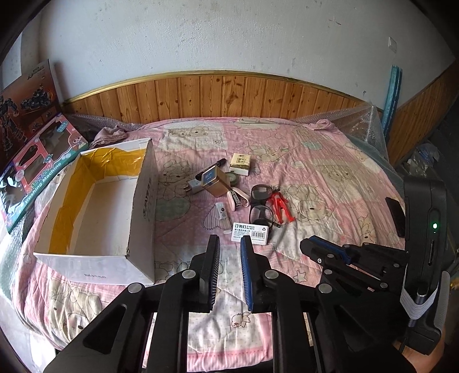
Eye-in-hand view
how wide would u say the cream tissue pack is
0.06 meters
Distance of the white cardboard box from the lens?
0.36 meters
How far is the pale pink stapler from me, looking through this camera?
0.40 meters
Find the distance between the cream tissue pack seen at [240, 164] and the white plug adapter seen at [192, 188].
0.15 meters
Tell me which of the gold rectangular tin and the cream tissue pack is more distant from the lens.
The cream tissue pack
